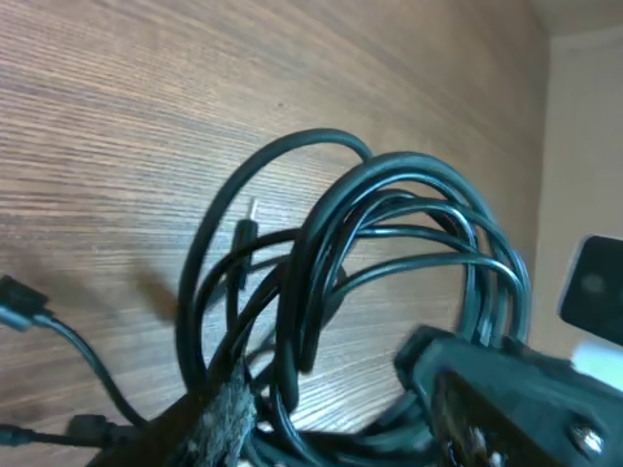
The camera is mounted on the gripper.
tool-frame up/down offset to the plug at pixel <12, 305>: down 32 mm
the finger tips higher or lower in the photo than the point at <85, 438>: higher
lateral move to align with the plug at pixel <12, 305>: left 139 mm
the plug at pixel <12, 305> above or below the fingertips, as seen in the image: above
